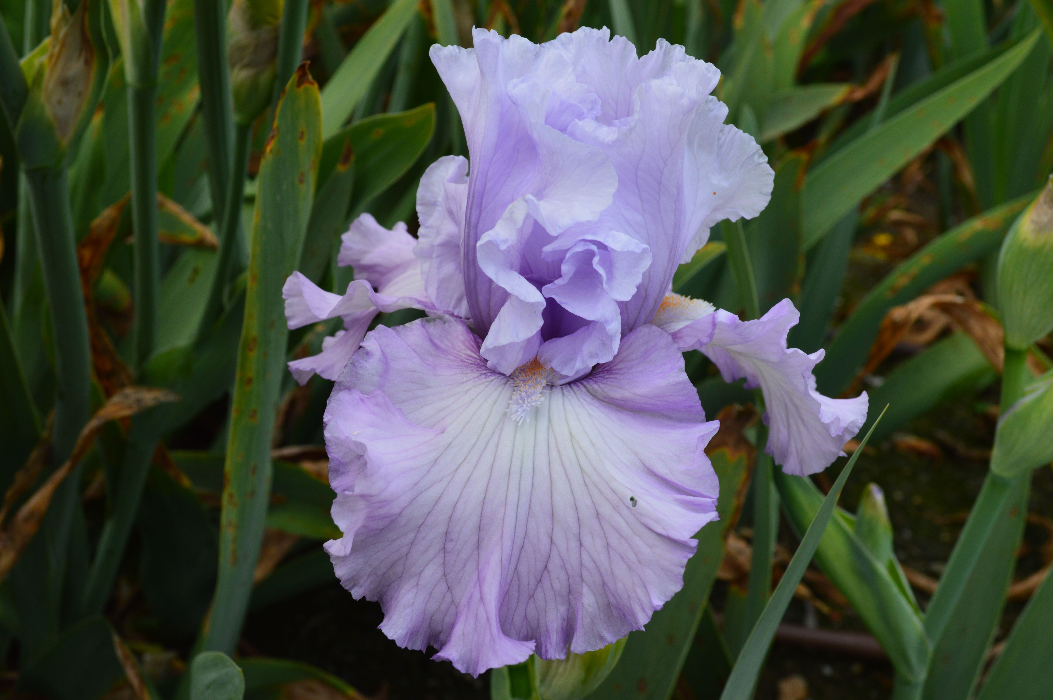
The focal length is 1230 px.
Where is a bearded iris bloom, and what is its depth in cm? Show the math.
Position in the image: (548, 355)
Edge pixels: (469, 671), (627, 44)
Apparent size = √((627 - 469)² + (671 - 44)²) = 647 px
Actual size ≈ 15.3 cm
Depth = focal length × actual size / apparent size = 1230 × 15.3 / 647 = 29.1 cm
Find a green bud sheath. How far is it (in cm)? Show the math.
Position in the image: (874, 523)
Edge pixels: (869, 483), (881, 563)
Apparent size = √((881 - 869)² + (563 - 483)²) = 81 px
Actual size ≈ 2.4 cm
Depth = focal length × actual size / apparent size = 1230 × 2.4 / 81 = 36.4 cm
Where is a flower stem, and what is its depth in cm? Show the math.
Position in the image: (143, 217)
Edge pixels: (143, 86), (145, 360)
Apparent size = √((145 - 143)² + (360 - 86)²) = 274 px
Actual size ≈ 9.1 cm
Depth = focal length × actual size / apparent size = 1230 × 9.1 / 274 = 40.9 cm
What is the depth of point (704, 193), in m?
0.308
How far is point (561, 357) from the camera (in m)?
0.297
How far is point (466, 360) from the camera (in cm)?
30.2
